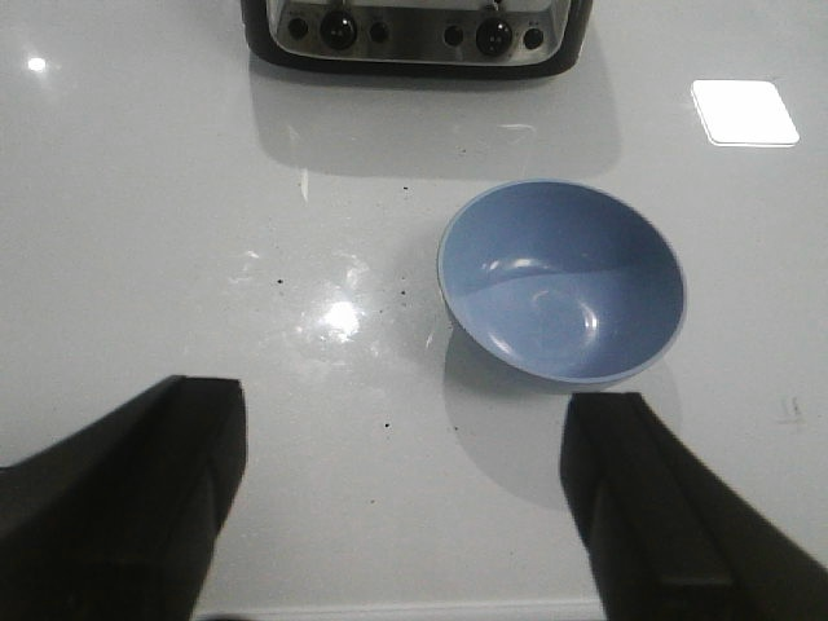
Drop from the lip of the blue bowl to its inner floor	5.1 cm
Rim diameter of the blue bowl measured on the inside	12.5 cm
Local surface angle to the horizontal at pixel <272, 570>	0 degrees
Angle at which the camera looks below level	58 degrees
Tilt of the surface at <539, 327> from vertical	89 degrees
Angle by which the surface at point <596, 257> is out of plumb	30 degrees
